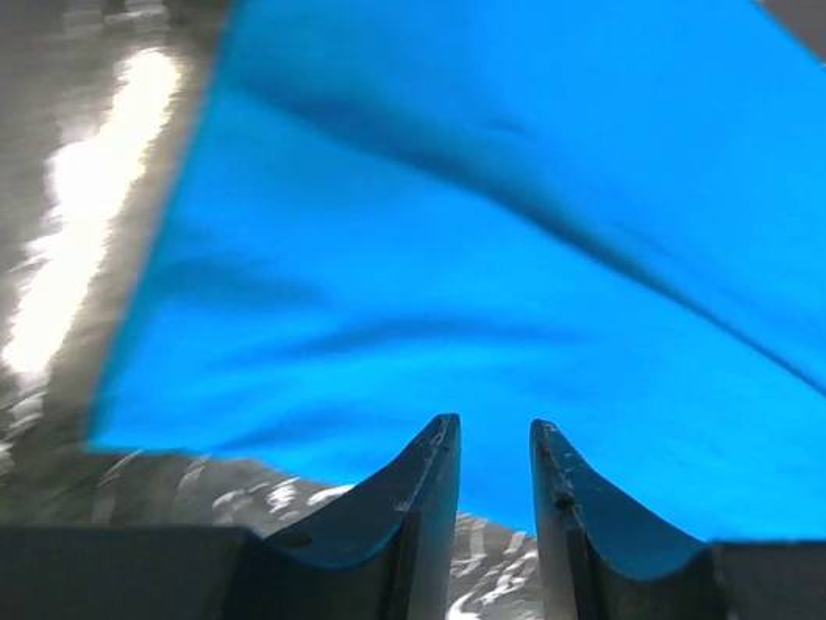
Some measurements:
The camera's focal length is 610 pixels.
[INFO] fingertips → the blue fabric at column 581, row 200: 9.6 cm
